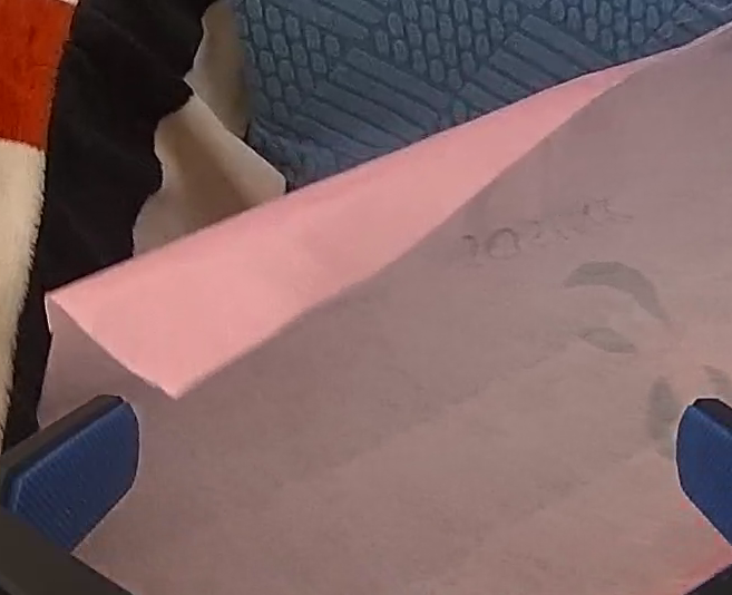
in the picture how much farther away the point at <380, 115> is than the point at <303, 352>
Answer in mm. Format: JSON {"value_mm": 119}
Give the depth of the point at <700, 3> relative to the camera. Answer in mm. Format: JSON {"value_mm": 430}
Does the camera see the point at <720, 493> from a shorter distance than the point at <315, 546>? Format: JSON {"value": true}
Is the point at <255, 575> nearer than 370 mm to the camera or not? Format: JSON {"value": true}
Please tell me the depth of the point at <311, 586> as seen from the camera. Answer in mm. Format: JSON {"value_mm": 283}
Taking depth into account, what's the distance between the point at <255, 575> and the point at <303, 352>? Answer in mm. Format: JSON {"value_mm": 108}
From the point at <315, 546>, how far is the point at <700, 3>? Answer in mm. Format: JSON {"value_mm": 353}
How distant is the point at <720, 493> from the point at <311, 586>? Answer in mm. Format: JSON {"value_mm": 189}
